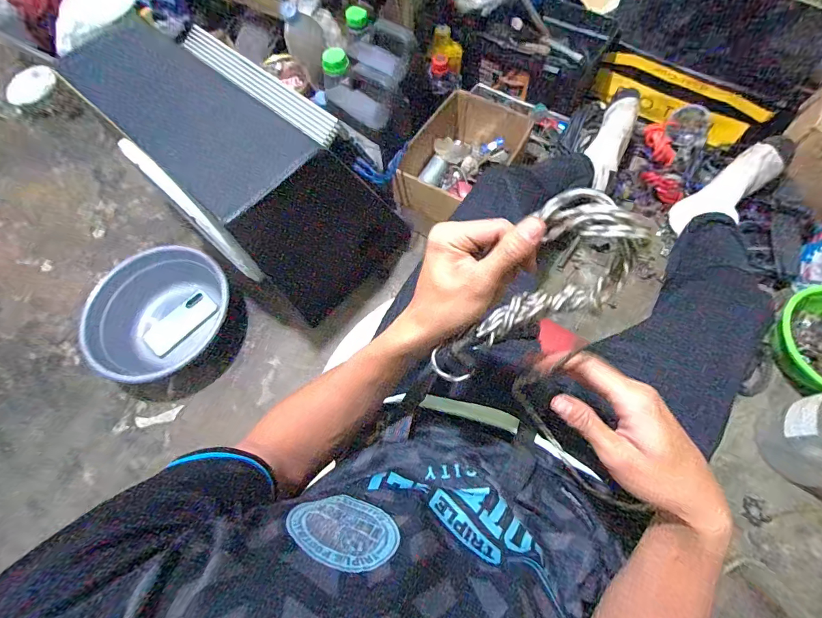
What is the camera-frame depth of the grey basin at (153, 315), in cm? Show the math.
Edges: (81, 313), (227, 313)
Physical span across the view ≈ 33.2 cm
Span in the image = 227 − 81 = 146 px
Focal length ≈ 390 px
Distance = focal length × physical span ÷ span in the image = 390 × 33.2 ÷ 146 = 88.7 cm
